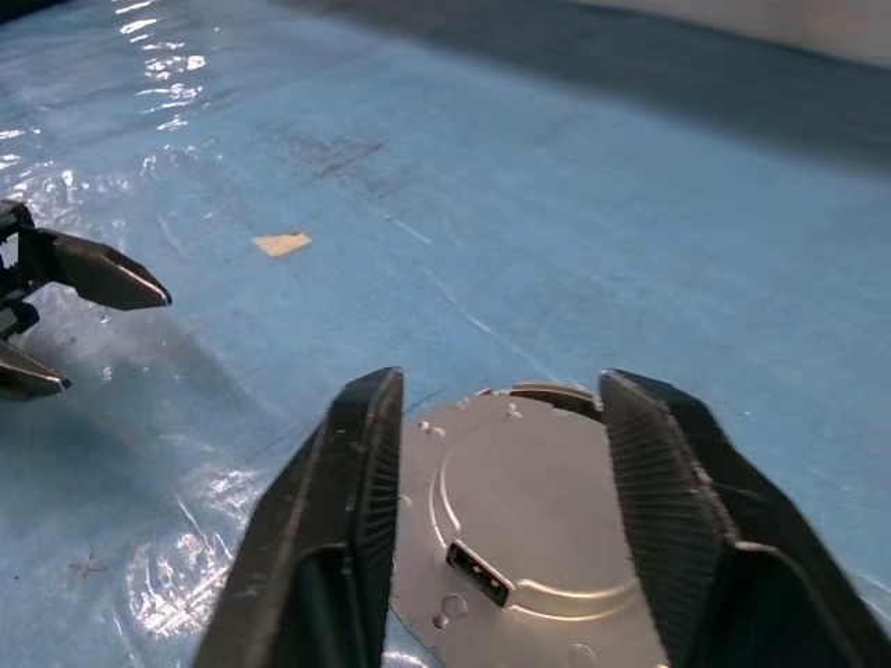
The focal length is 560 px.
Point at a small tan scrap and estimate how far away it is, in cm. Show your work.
Pixel: (281, 245)
Edge pixels: (260, 247), (311, 242)
Span in the image = √((311 − 260)² + (247 − 242)²) = 51 px
Actual span ≈ 3.1 cm
Depth = focal length × actual span ÷ span in the image = 560 × 3.1 ÷ 51 = 34.0 cm
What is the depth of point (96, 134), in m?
0.458
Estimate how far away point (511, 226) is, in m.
0.338
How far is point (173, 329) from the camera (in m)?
0.287
